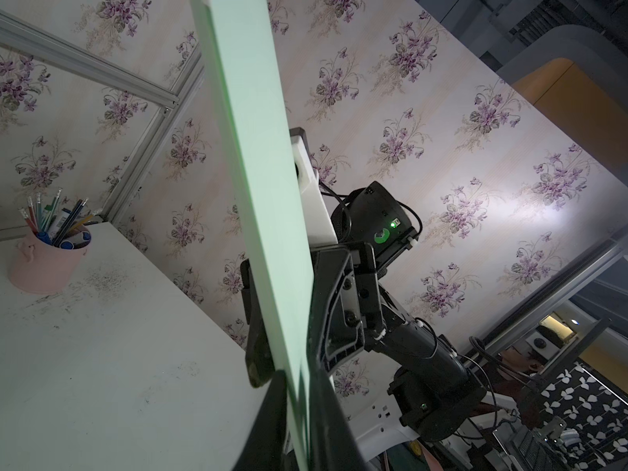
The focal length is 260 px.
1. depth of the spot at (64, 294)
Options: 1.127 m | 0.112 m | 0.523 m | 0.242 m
0.523 m
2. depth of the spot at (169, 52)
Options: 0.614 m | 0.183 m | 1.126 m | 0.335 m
0.614 m
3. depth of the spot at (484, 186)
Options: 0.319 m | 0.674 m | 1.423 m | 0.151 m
0.674 m
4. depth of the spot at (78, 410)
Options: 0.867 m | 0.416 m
0.416 m
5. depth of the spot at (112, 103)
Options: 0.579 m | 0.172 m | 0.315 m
0.579 m
